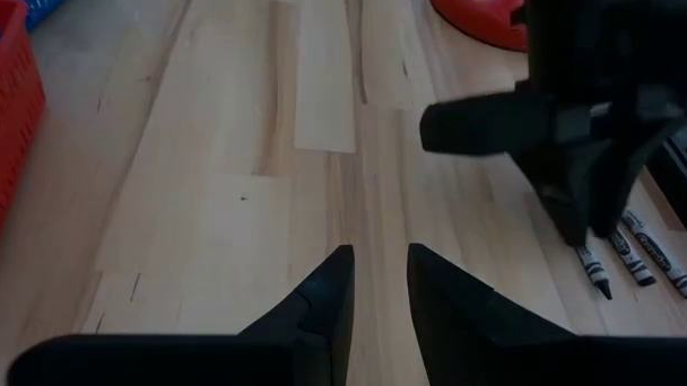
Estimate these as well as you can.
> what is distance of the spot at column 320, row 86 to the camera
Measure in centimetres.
28.3
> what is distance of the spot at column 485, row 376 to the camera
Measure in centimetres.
5.8
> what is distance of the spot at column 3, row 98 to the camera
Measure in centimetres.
17.1
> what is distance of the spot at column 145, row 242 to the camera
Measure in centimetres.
18.7
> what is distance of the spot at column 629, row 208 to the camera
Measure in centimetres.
27.0
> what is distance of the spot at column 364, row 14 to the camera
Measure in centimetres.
35.4
